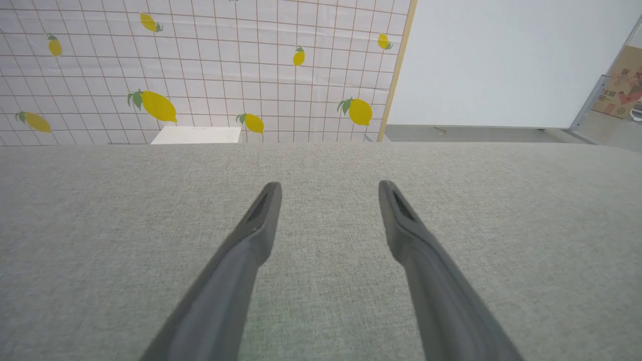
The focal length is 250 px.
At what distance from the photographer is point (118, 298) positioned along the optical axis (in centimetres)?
11.7

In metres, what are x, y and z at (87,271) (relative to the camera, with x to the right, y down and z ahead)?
(-0.126, 0.054, 0.126)

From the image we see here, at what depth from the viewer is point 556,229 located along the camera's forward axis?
0.183m

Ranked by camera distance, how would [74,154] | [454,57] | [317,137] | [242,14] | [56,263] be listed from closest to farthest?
[56,263] → [74,154] → [242,14] → [317,137] → [454,57]

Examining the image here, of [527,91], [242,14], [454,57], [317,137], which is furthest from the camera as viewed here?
[527,91]

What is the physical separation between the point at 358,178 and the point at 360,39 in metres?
0.592

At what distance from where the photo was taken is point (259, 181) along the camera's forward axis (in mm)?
205

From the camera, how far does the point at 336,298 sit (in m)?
0.126

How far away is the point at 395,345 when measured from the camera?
110mm

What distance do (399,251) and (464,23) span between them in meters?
1.090

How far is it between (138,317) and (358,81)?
2.451ft

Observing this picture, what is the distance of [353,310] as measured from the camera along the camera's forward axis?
0.121 metres

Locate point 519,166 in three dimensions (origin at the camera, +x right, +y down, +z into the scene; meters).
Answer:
(0.227, -0.006, 0.272)

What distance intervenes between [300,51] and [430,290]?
70.7cm

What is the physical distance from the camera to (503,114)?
1.139m

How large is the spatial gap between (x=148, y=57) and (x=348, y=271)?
74.7cm

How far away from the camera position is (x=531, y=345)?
0.112 metres

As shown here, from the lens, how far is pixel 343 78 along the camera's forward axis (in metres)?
0.730

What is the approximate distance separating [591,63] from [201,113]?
5.484ft

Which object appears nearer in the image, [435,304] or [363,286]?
[435,304]

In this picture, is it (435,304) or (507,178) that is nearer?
(435,304)

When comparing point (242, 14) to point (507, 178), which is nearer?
point (507, 178)

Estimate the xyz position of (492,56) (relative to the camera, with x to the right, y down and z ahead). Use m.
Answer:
(0.693, -0.465, 0.961)
